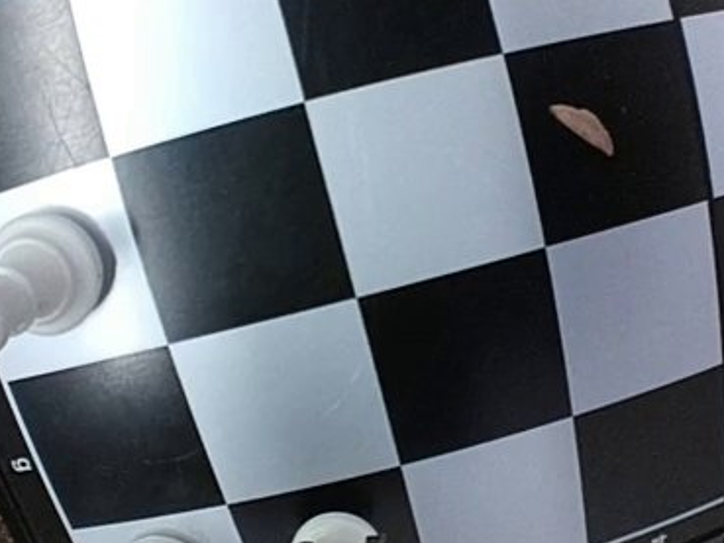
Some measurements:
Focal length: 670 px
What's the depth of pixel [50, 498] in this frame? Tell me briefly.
Pixel [50, 498] is at a depth of 11.2 centimeters.
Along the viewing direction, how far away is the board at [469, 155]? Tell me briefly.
The depth of the board at [469, 155] is 10.2 centimeters.
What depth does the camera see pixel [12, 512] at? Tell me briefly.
Measured from the camera, pixel [12, 512] is 11.3 centimeters away.
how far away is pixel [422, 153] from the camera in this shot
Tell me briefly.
The range from the camera to pixel [422, 153] is 10.1 centimeters.
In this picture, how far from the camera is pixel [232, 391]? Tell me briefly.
The z-distance from the camera to pixel [232, 391] is 10.8 centimeters.
